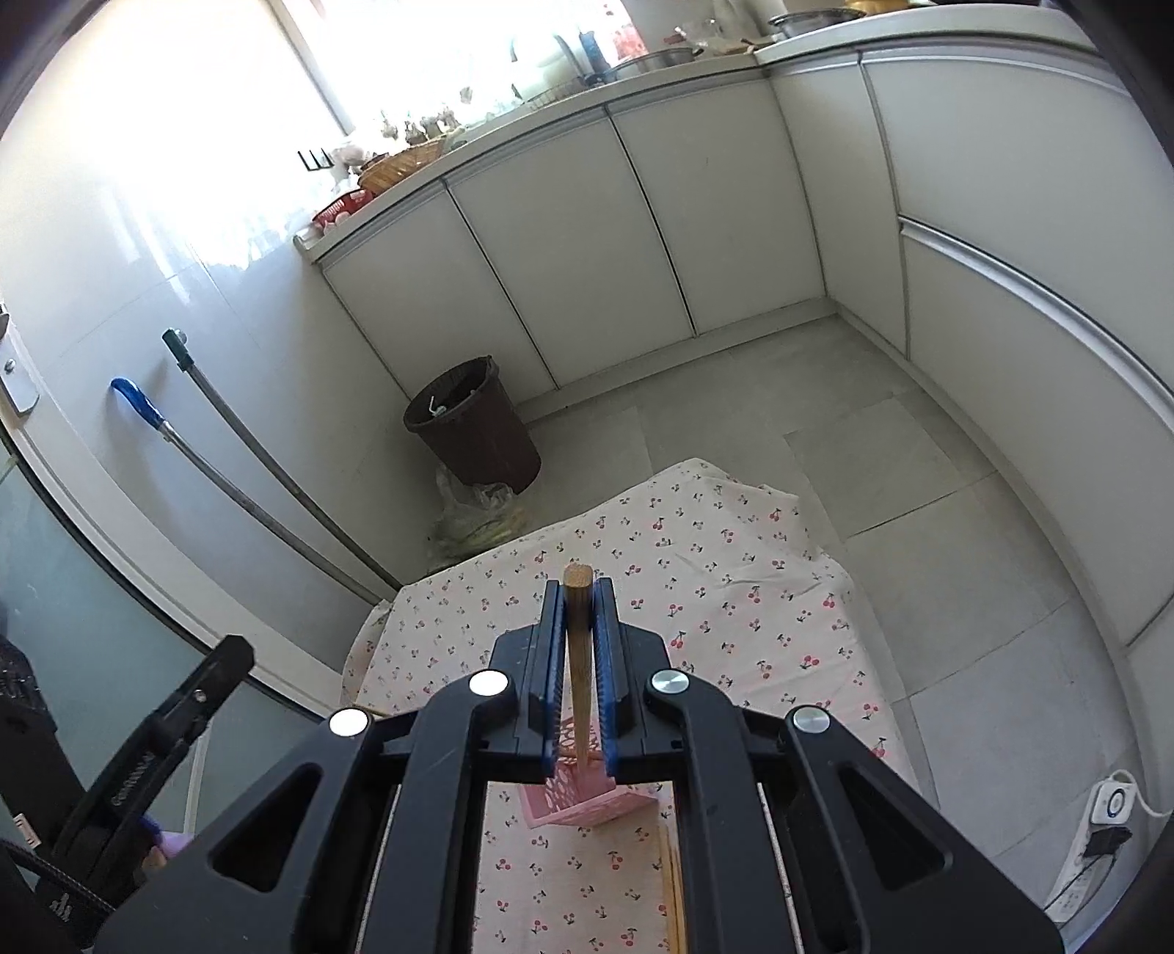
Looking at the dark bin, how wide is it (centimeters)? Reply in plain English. I'd say 21.1 centimetres.
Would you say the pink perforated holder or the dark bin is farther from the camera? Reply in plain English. Farther: the dark bin
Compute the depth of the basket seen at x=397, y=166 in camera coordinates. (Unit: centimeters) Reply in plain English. Estimated at 85.2 centimetres.
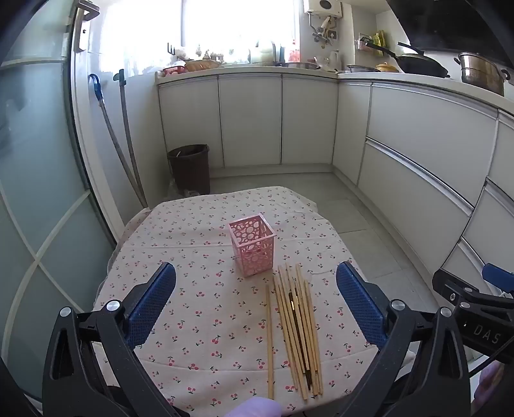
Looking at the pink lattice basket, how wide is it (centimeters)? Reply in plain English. I'd say 7.6 centimetres.
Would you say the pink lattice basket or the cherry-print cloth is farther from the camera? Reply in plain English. Farther: the pink lattice basket
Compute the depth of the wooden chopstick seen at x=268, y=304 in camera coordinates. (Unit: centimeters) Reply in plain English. Estimated at 34.1 centimetres.
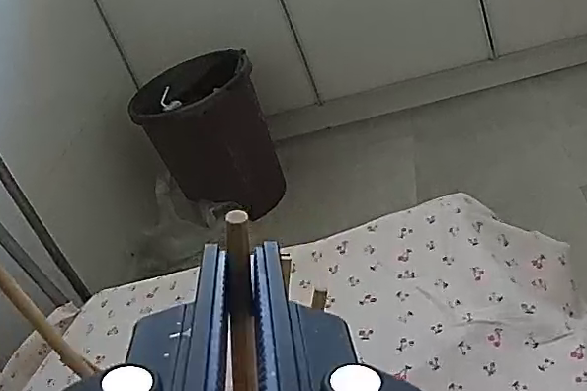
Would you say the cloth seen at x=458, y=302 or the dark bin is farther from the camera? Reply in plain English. Farther: the dark bin
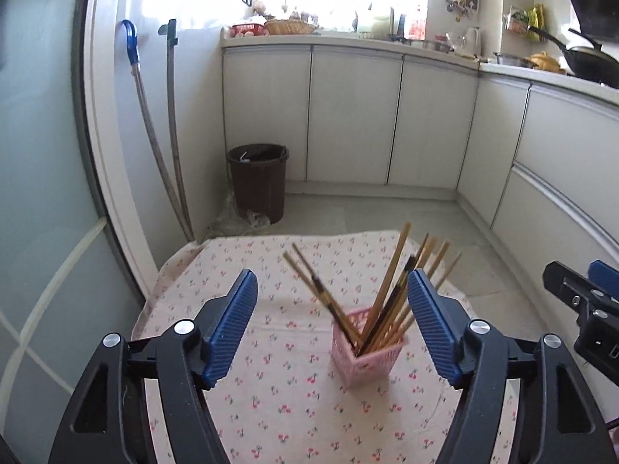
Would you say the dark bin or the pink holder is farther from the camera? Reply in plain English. Farther: the dark bin
